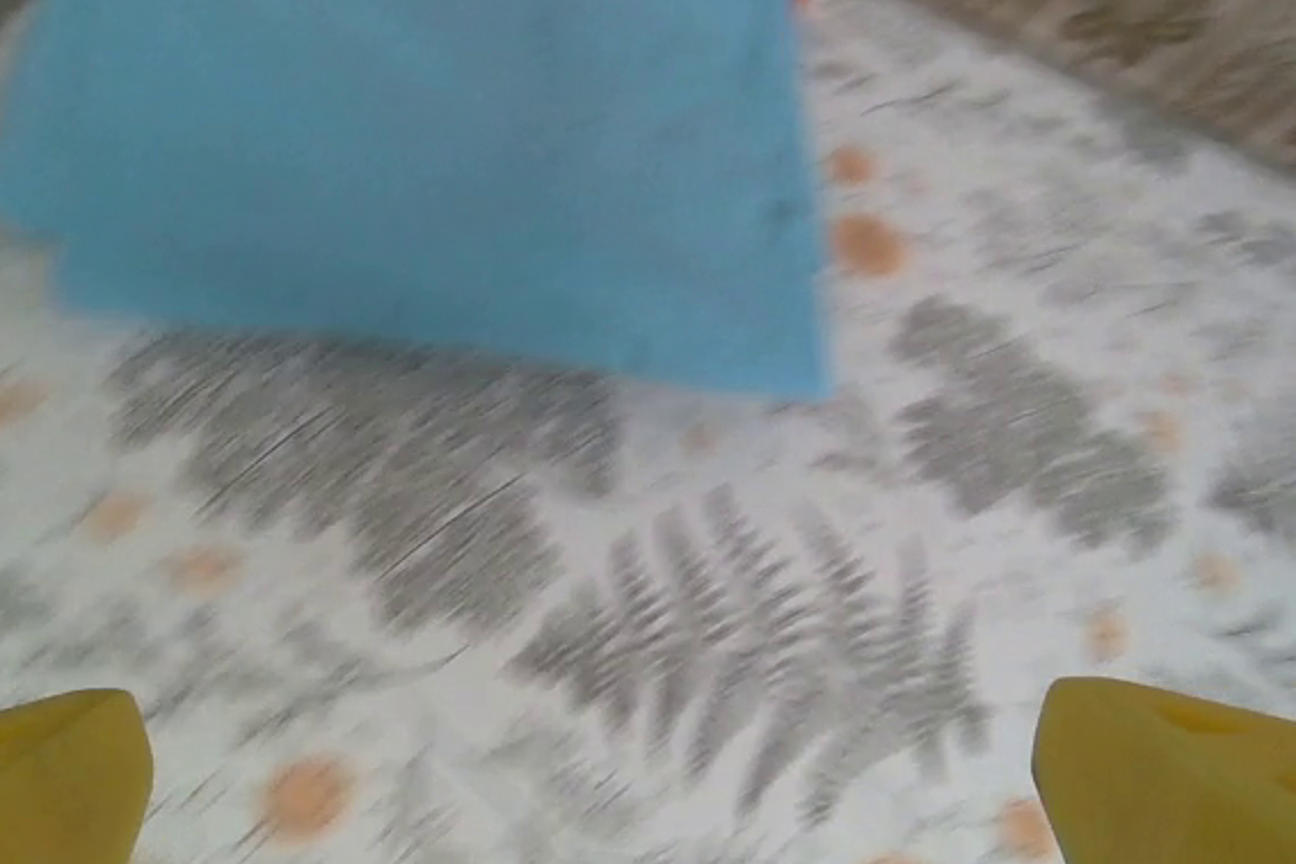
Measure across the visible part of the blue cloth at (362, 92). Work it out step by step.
True span ≈ 25.0 cm
Endpoints: (24, 54), (805, 144)
Apparent span = √((805 - 24)² + (144 - 54)²) = 786 px
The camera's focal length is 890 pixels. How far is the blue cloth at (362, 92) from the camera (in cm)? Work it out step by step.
Distance from the camera = focal length · true span / apparent span = 890 · 25.0 / 786 = 28.3 cm
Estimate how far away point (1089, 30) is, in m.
0.447
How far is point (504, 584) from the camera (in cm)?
26.6
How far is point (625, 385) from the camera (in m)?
0.303
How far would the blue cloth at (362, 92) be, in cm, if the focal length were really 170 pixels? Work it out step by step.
Distance from the camera = focal length · true span / apparent span = 170 · 25.0 / 786 = 5.4 cm
